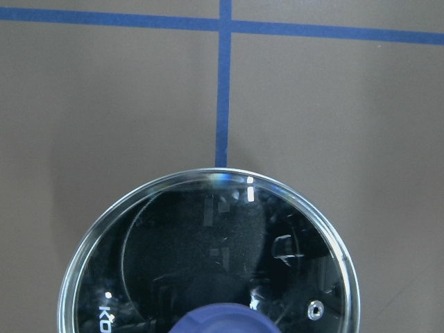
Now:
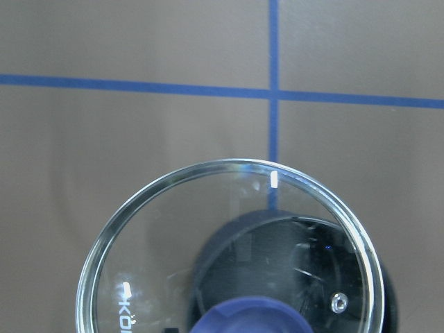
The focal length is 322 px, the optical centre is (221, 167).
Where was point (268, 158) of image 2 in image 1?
[218, 107]
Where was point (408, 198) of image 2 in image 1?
[396, 157]
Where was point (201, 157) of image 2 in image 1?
[134, 105]
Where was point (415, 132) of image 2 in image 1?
[407, 74]
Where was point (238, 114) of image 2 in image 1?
[180, 51]
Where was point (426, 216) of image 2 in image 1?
[418, 180]
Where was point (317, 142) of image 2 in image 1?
[281, 87]
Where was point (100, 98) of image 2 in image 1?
[5, 31]
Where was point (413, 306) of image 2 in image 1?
[400, 290]
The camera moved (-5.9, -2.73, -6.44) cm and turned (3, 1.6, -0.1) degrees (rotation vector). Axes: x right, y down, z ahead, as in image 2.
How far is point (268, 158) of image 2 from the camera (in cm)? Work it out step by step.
Match in image 1: (218, 107)
Lens distortion: small
With the camera's turn undone = (218, 107) rotated by (-3, -1.6, 0.1) degrees = (209, 124)
Shift in x = 209 - 268 = -59 px
Pixels from centre = 209 - 221 = -12 px
Depth = (focal length * move right - pixels from centre * move ahead) / shift = (322 * (-5.9) - (-12) * (-6.44)) / (-59) = (-1899.8 - 77.28) / (-59) = -1977.08 / (-59) = 33.5 cm
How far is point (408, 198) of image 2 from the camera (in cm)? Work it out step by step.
Match in image 1: (396, 157)
Lens distortion: small
With the camera's turn undone = (396, 157) rotated by (-3, -1.6, 0.1) degrees = (384, 174)
Shift in x = 384 - 408 = -24 px
Pixels from centre = 384 - 221 = 163 px
Depth = (focal length * move right - pixels from centre * move ahead) / shift = (322 * (-5.9) - 163 * (-6.44)) / (-24) = (-1899.8 - (-1049.72)) / (-24) = -850.08 / (-24) = 35.4 cm
